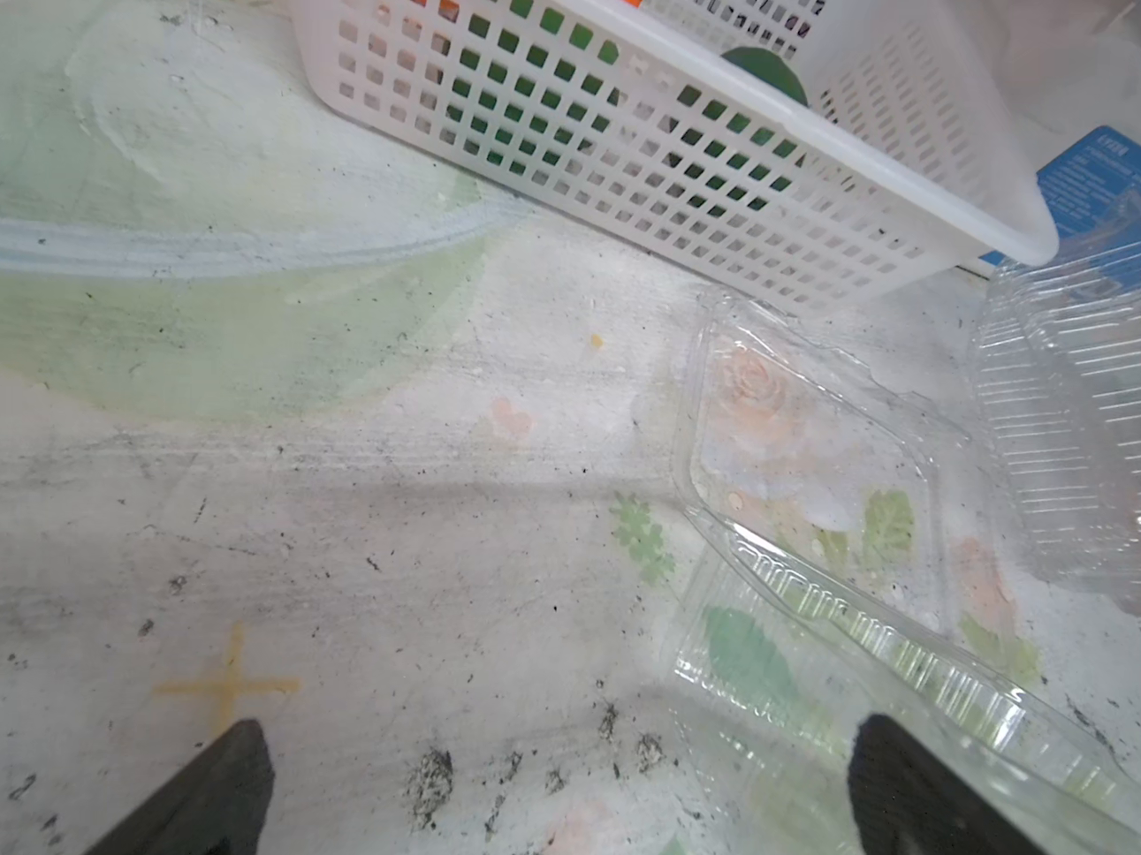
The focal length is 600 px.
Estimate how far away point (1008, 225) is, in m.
0.231
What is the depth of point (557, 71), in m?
0.210
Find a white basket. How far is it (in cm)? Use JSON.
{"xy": [579, 95], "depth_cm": 21.6}
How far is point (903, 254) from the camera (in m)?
0.254
